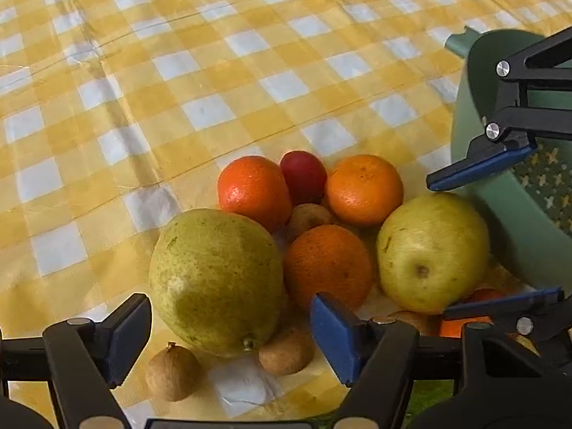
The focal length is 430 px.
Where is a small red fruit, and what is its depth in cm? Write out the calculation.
Pixel: (304, 176)
Opposite edges: (296, 150), (314, 203)
Apparent size = sqrt((314 - 296)^2 + (203 - 150)^2) = 56 px
Actual size ≈ 3.2 cm
Depth = focal length * actual size / apparent size = 430 * 3.2 / 56 = 24.6 cm
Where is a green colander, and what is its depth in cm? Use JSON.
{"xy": [560, 195], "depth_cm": 26.8}
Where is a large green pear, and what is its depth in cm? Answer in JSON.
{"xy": [217, 279], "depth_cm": 17.2}
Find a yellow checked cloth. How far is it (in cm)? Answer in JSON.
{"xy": [123, 56], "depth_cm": 33.0}
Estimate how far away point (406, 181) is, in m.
0.270
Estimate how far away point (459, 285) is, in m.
0.179
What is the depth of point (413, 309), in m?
0.195
